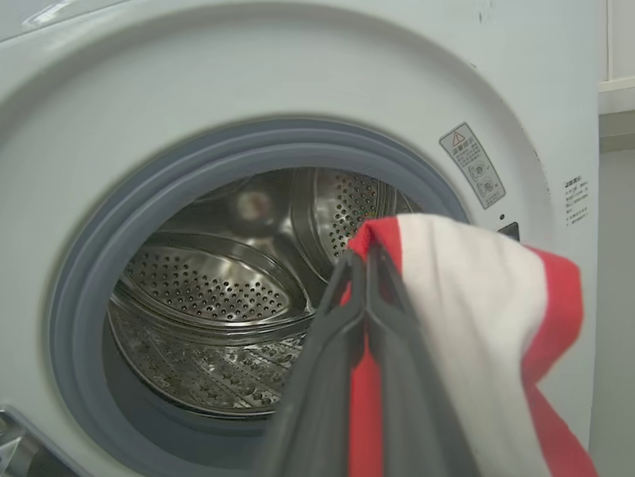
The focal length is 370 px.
camera range to the washing machine at pixel 11,126 = 8.3 in
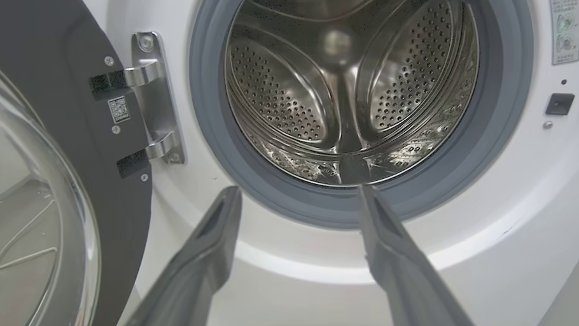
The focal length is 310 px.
camera range to the point at 252,85 = 28.8 in
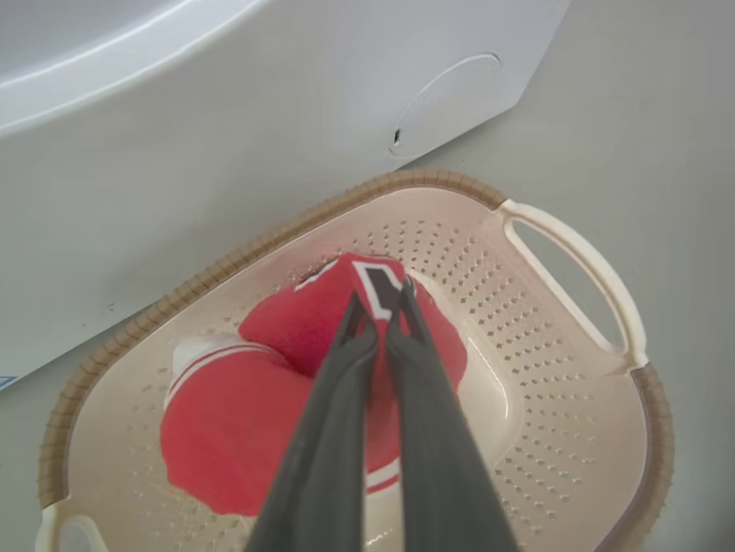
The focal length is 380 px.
camera range to the basket at pixel 577,430 = 9.6 in
